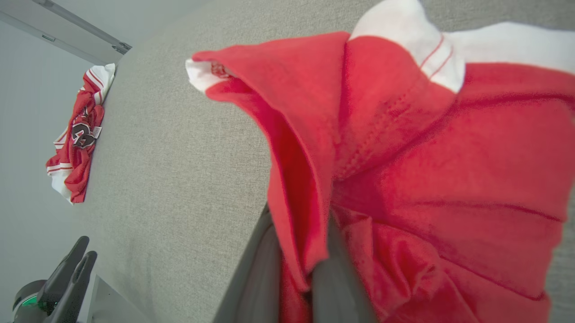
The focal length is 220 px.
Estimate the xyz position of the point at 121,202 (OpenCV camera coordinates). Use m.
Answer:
(-0.248, 0.064, 0.325)

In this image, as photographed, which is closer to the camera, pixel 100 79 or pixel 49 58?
pixel 100 79

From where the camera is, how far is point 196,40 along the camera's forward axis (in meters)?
0.302

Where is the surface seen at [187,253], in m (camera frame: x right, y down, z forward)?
(-0.104, 0.099, 0.229)

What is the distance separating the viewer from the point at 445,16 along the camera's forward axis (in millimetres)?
145

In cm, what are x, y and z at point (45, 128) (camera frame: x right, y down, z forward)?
(-79.6, -10.5, 68.9)

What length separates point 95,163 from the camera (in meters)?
0.412

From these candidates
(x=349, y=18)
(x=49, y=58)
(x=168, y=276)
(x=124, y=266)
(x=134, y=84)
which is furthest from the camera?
(x=49, y=58)

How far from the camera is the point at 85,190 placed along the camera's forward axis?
41.6 centimetres

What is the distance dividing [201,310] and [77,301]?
5.01 inches

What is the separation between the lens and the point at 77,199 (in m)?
0.416

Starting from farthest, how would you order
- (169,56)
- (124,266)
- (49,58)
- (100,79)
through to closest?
(49,58), (100,79), (169,56), (124,266)

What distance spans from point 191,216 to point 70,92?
2.895 ft

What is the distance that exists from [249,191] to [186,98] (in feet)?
0.536

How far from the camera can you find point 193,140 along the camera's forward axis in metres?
0.252

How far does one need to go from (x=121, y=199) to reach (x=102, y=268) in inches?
4.54

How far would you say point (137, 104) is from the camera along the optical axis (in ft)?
1.178

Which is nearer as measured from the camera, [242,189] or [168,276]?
[242,189]

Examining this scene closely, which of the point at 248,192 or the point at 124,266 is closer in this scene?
the point at 248,192

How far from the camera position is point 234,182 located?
20.6 centimetres

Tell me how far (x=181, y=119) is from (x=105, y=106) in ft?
1.004

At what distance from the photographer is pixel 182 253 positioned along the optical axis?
233mm

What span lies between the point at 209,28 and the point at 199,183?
212 millimetres
